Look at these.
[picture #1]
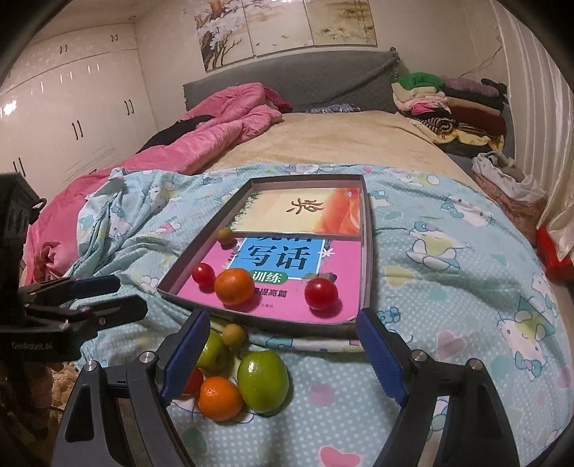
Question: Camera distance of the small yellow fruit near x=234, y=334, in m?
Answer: The range from the camera to the small yellow fruit near x=234, y=334 is 0.181 m.

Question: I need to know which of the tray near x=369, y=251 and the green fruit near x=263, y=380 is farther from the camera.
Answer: Comparing how far the tray near x=369, y=251 and the green fruit near x=263, y=380 are from the camera, the farther is the tray.

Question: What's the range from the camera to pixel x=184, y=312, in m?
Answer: In camera coordinates, pixel x=184, y=312 has a depth of 0.210 m.

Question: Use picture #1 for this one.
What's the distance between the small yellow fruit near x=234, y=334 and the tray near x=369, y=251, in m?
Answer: The distance of the small yellow fruit near x=234, y=334 from the tray near x=369, y=251 is about 0.155 m.

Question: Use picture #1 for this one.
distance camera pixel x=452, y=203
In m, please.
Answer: Pixel x=452, y=203 appears at a camera distance of 0.296 m.

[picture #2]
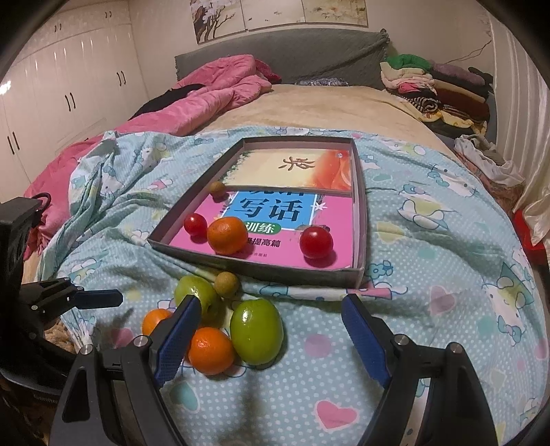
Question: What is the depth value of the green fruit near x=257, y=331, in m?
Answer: The distance between the lens and the green fruit near x=257, y=331 is 0.144 m.

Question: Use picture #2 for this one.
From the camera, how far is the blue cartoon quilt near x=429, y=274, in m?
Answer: The blue cartoon quilt near x=429, y=274 has a depth from the camera of 0.169 m.

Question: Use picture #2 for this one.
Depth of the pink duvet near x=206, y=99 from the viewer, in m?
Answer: In camera coordinates, the pink duvet near x=206, y=99 has a depth of 0.686 m.

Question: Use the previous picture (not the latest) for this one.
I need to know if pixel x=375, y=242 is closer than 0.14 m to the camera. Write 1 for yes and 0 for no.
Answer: 0

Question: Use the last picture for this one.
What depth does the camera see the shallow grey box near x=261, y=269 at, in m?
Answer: From where the picture was taken, the shallow grey box near x=261, y=269 is about 0.170 m away.

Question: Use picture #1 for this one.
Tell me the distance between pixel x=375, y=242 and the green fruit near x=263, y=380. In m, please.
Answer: The estimated distance from the green fruit near x=263, y=380 to pixel x=375, y=242 is 0.206 m.

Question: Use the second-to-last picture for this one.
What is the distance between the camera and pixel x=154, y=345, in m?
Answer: Pixel x=154, y=345 has a depth from the camera of 0.202 m.

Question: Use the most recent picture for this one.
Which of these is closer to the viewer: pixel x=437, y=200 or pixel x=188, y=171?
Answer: Between pixel x=437, y=200 and pixel x=188, y=171, the one that comes first in depth is pixel x=437, y=200.

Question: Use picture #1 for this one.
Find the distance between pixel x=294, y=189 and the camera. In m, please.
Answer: The distance from the camera to pixel x=294, y=189 is 0.397 m.

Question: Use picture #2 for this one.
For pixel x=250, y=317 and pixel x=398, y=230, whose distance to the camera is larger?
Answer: Of pixel x=250, y=317 and pixel x=398, y=230, the camera is farther from pixel x=398, y=230.

